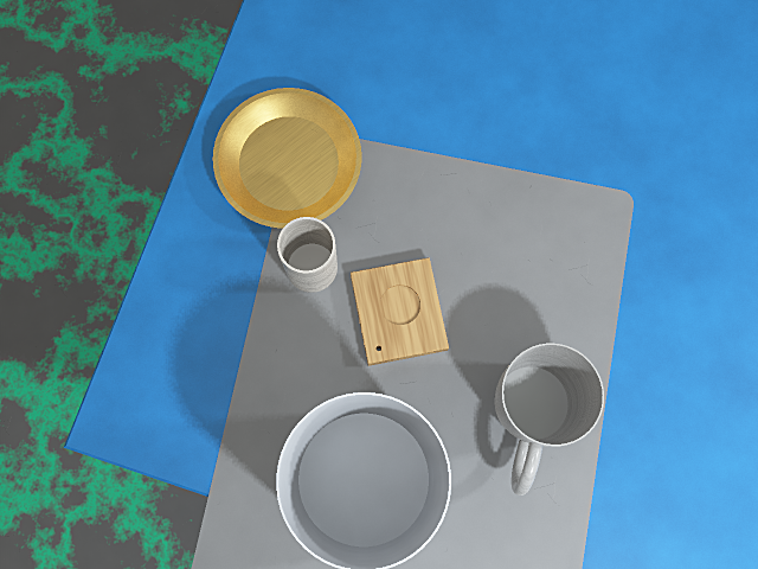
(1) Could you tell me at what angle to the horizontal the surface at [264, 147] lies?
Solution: 0 deg
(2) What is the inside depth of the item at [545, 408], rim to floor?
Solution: 0.076 m
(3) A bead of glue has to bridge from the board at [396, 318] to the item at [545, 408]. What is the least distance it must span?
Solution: 0.046 m
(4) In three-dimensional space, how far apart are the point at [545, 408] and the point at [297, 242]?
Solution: 0.233 m
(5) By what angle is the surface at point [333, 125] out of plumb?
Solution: 48 deg
